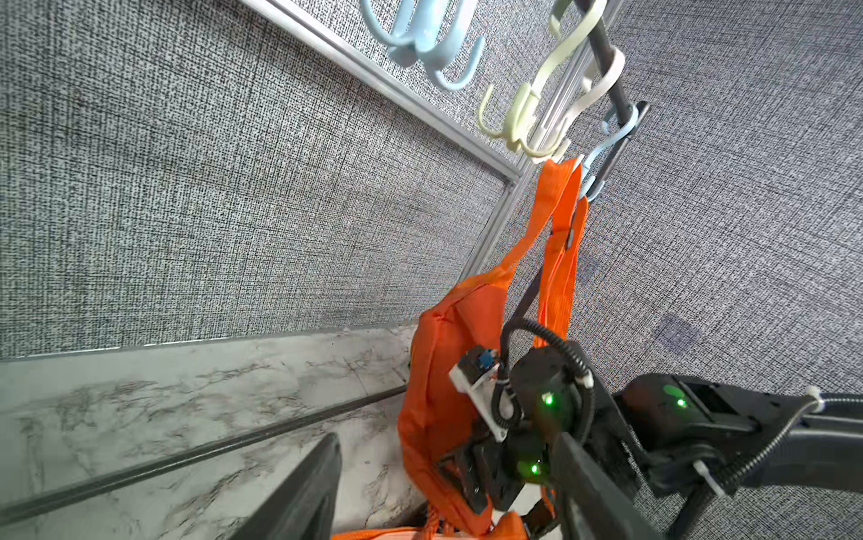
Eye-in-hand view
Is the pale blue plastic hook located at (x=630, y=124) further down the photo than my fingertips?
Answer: no
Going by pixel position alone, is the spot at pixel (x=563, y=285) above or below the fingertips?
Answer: above
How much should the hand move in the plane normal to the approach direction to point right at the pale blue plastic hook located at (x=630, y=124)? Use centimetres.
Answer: 24.3 centimetres right, 7.5 centimetres up
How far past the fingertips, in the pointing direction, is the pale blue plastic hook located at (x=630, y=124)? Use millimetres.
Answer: 363 millimetres
